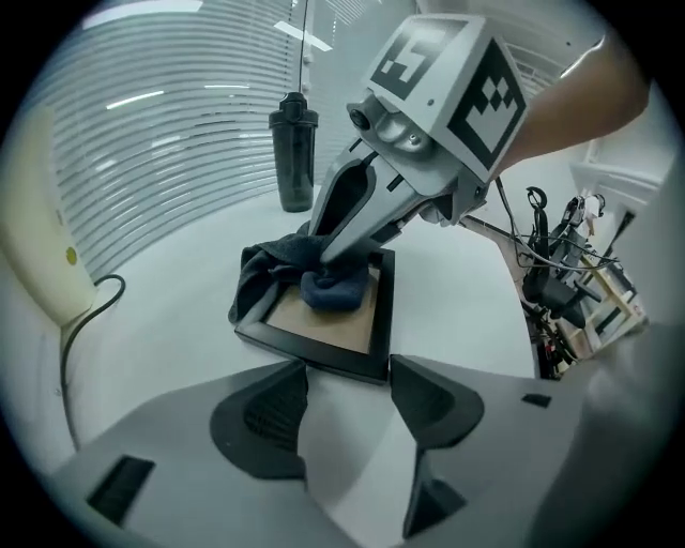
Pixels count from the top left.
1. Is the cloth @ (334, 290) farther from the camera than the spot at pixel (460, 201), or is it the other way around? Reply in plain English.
The cloth @ (334, 290) is deeper.
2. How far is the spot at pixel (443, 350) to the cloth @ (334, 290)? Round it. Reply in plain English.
It comes to 11 cm.
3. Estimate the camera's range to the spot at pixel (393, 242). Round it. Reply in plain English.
Approximately 25 cm.
